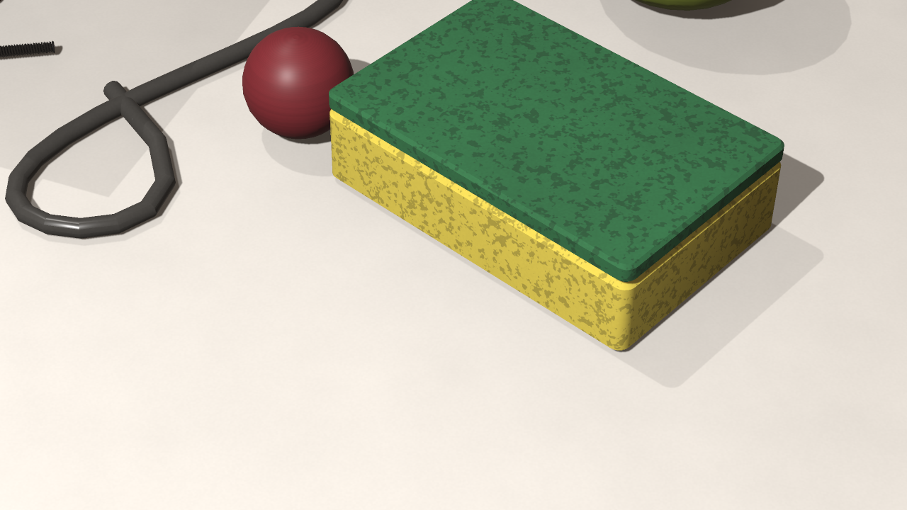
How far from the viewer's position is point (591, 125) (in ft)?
1.650

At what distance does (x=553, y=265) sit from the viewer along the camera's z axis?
0.481 meters

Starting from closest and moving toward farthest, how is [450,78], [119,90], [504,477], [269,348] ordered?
[504,477], [269,348], [450,78], [119,90]

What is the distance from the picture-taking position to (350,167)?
52.4 cm

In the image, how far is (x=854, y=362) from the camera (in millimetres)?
482

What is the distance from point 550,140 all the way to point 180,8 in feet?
0.522

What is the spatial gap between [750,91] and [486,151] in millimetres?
112

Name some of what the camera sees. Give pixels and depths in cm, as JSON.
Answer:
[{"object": "ball", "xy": [294, 81], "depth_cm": 52.4}]

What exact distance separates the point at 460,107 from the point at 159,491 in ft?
0.450

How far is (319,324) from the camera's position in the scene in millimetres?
490

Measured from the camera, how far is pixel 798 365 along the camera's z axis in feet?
1.576

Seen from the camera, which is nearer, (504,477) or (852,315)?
(504,477)

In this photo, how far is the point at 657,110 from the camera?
20.00 inches

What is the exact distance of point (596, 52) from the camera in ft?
1.730

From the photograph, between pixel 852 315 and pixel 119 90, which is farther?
pixel 119 90

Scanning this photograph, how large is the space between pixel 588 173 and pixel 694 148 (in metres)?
0.031

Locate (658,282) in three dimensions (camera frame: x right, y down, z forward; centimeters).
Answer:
(5.3, 0.7, 47.7)

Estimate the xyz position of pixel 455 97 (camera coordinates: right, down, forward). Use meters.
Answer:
(0.000, -0.044, 0.511)
